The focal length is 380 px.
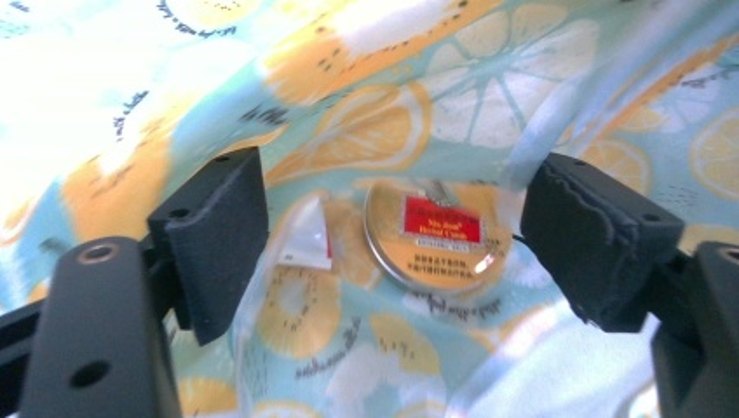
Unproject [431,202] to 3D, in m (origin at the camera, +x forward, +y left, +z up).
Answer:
(0.175, -0.028, 0.003)

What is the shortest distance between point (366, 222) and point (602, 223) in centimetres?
10.2

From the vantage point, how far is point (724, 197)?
20.5cm

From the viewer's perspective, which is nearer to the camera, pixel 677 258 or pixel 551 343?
pixel 677 258

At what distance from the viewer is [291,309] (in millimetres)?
170

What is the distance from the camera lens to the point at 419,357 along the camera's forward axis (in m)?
0.17

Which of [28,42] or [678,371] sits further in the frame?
[28,42]

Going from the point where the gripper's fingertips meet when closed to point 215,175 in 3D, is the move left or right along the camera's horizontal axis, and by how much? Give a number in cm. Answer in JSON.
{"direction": "left", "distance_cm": 4.2}

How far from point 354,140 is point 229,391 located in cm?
11.5

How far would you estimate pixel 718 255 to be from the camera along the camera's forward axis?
0.07 metres

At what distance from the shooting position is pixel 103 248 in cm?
7.0

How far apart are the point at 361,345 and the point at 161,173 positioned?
0.361ft

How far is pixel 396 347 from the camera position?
17.2cm

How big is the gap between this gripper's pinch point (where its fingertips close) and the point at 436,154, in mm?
70

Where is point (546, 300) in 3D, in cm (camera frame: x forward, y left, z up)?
(19.4, -9.1, -4.7)

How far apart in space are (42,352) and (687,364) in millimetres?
102

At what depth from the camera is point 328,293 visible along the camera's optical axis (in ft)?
0.57

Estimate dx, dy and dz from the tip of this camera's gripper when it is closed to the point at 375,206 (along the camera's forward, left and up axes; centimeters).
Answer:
(6.4, 0.2, -0.3)

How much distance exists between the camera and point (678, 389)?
2.60 inches

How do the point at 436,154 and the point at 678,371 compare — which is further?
the point at 436,154

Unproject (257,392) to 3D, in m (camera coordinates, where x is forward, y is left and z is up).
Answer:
(0.155, 0.046, -0.075)

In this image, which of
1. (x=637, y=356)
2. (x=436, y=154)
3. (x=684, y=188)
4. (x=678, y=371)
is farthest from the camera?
(x=684, y=188)

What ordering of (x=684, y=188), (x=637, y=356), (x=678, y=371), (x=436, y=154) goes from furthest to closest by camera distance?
(x=684, y=188)
(x=637, y=356)
(x=436, y=154)
(x=678, y=371)

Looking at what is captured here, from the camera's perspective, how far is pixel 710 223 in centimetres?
20.6

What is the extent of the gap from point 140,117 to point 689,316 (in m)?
0.22

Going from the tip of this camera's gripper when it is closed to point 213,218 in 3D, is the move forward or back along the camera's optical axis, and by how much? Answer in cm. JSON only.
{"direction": "back", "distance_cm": 2.8}

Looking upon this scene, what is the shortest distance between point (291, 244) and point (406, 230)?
53 millimetres
